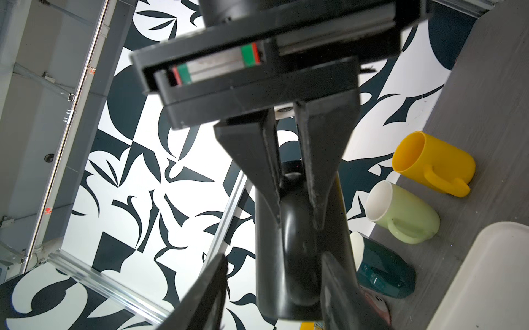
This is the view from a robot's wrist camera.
To line the handle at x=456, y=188 up with the gripper, the robot's other arm would have to move it in this image to the left.
On the horizontal axis of the image, the gripper is positioned relative to the yellow mug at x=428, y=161 on the left.
